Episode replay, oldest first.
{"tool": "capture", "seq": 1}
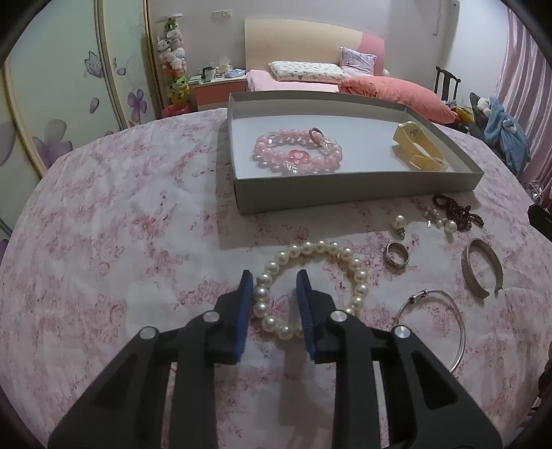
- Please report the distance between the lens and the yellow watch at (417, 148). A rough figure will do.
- 202 millimetres
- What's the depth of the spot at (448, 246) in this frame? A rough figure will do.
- 147 millimetres
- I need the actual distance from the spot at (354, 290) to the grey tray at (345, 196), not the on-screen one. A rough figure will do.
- 76 millimetres
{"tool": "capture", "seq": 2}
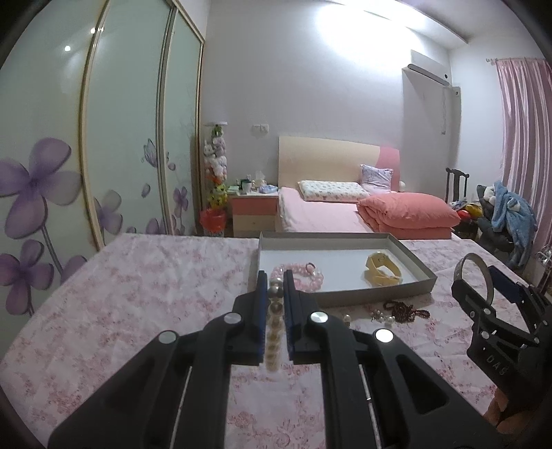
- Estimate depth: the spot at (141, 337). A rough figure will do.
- 215 millimetres
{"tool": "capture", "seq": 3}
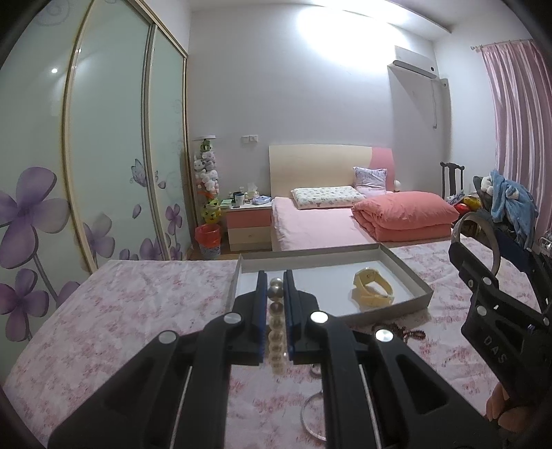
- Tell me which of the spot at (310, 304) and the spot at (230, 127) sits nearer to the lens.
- the spot at (310, 304)
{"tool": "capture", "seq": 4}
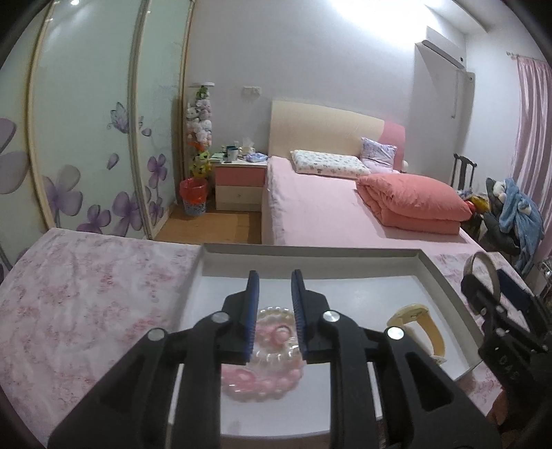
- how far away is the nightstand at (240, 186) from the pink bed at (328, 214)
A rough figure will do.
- 966 millimetres
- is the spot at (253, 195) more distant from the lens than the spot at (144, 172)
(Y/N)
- Y
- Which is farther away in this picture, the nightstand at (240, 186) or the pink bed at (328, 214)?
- the nightstand
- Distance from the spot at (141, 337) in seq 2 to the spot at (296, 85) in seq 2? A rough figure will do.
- 2450 millimetres
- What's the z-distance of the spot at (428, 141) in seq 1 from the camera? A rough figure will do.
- 219 millimetres
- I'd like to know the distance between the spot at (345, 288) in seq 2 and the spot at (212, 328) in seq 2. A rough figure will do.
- 320 millimetres
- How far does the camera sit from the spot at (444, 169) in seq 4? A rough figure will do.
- 2144 millimetres
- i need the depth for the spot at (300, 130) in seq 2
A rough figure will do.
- 2139 millimetres
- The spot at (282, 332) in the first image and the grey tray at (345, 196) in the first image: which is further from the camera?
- the grey tray at (345, 196) in the first image
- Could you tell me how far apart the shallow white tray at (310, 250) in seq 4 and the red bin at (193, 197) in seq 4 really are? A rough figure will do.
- 1664 millimetres
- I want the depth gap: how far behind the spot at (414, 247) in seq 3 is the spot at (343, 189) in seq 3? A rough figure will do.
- 1596 millimetres
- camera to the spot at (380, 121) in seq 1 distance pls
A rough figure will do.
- 298 millimetres
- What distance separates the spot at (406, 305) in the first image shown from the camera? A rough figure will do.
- 118 millimetres
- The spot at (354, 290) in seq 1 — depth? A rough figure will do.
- 125 millimetres
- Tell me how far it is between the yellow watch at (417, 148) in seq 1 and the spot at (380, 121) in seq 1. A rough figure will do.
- 128 millimetres
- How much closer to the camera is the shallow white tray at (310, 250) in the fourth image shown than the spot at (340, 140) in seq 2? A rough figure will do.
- 1871 millimetres
